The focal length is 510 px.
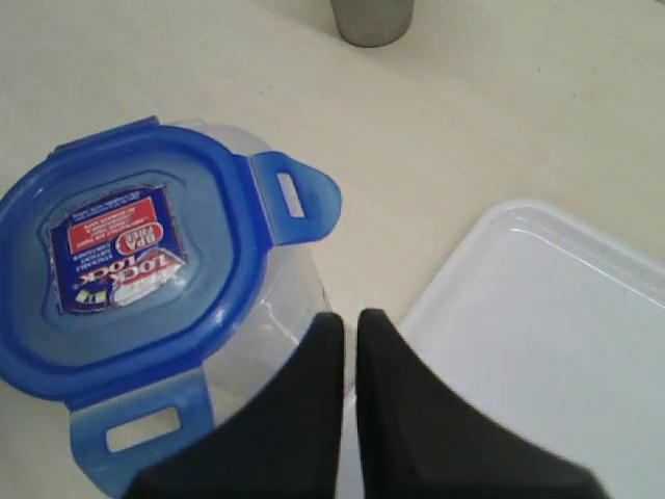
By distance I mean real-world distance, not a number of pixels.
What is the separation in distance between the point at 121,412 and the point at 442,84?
1.097ft

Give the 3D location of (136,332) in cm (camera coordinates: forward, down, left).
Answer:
(13.8, 2.7, 5.2)

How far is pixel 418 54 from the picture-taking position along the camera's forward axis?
1.341 feet

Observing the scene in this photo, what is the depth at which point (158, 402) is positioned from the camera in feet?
0.429

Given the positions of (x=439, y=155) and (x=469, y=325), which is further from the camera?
(x=439, y=155)

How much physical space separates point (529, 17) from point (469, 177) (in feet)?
0.530

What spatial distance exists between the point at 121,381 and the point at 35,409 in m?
0.233

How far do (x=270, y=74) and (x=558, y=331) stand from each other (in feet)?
0.937

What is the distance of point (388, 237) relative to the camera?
1.111 feet

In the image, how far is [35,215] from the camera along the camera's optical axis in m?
0.164

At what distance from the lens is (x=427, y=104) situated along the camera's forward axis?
385 millimetres

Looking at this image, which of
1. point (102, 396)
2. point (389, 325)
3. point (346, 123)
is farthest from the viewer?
point (346, 123)

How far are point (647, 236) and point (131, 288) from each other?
1.005 ft

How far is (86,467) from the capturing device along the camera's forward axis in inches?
5.00

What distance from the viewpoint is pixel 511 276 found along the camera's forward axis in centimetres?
31.6

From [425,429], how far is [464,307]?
0.835 feet

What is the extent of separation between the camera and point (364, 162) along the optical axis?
1.207 feet

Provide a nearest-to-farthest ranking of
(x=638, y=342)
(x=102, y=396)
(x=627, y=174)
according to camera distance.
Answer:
(x=102, y=396)
(x=638, y=342)
(x=627, y=174)

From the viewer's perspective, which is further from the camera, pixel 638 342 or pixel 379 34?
pixel 379 34

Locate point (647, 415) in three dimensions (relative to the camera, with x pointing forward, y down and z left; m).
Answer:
(0.273, 0.098, -0.167)

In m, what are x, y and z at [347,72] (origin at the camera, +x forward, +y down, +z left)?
(0.409, -0.126, -0.013)

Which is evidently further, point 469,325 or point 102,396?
point 469,325

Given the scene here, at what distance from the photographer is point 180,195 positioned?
0.158 meters
